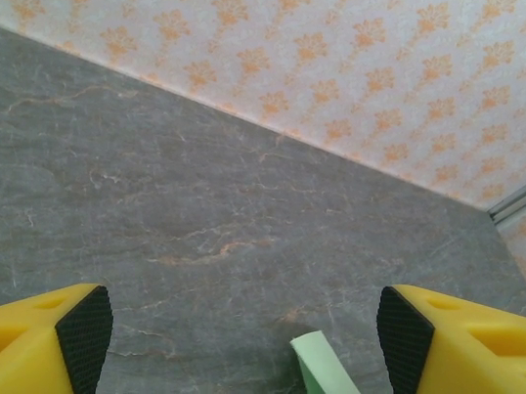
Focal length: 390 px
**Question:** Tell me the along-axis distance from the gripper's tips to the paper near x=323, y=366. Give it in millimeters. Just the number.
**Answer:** 212

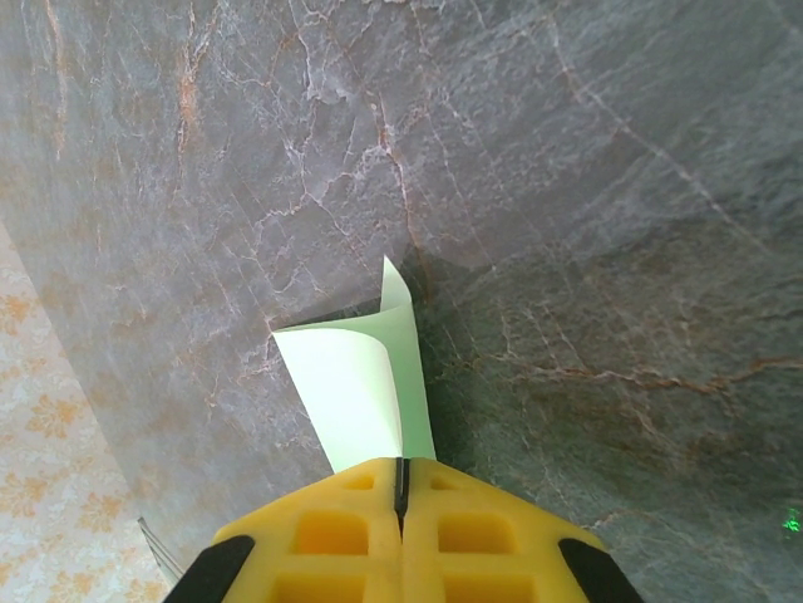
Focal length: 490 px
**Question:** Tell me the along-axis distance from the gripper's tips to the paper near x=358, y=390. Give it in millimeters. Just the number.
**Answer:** 39

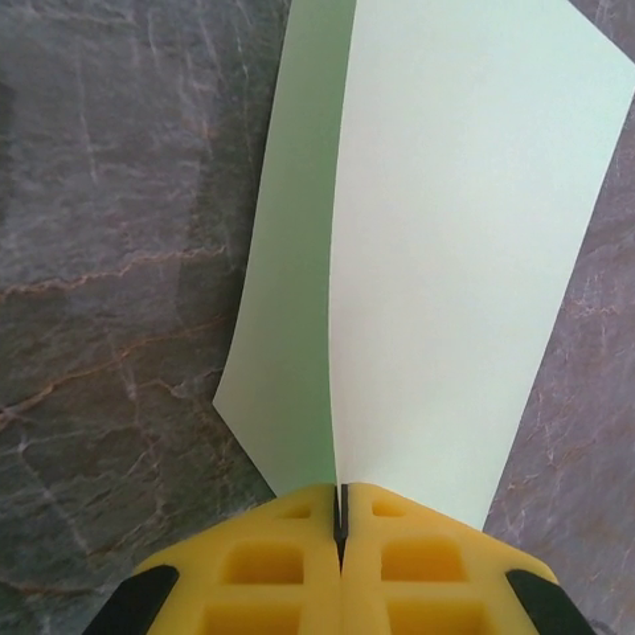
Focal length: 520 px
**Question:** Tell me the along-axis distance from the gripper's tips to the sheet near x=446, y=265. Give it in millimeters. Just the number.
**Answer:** 46

